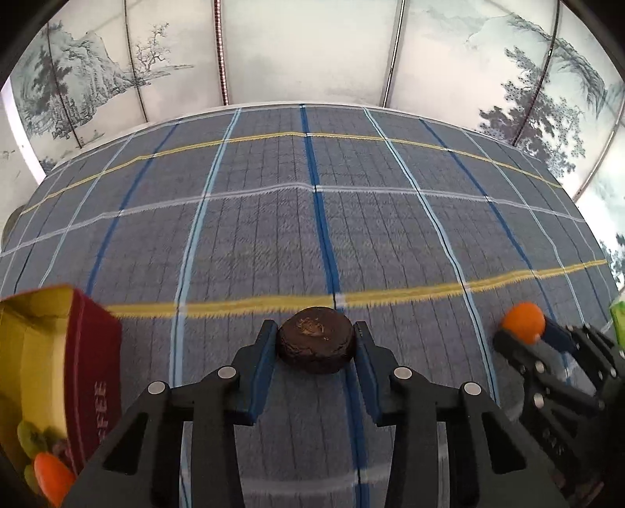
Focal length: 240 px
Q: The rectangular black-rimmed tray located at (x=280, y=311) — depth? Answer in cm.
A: rectangular black-rimmed tray not found
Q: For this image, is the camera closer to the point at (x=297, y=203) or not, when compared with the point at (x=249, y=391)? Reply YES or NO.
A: NO
